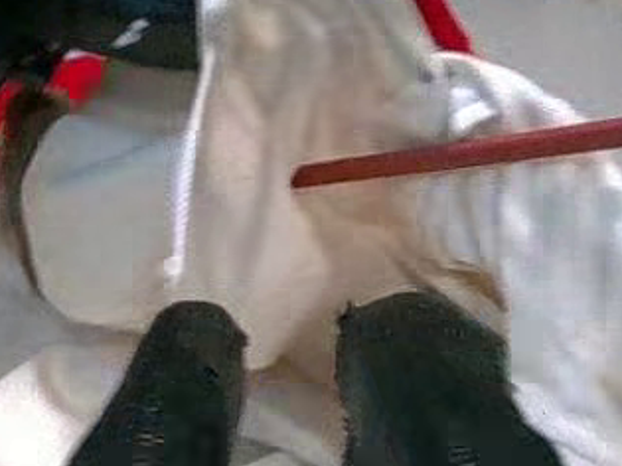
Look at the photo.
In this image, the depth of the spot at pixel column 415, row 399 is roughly 73 mm.
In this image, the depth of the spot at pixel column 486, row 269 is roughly 202 mm.
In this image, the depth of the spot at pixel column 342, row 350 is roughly 90 mm.
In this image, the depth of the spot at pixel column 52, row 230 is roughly 206 mm.
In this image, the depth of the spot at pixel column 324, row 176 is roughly 187 mm.
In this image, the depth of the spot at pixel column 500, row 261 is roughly 197 mm.
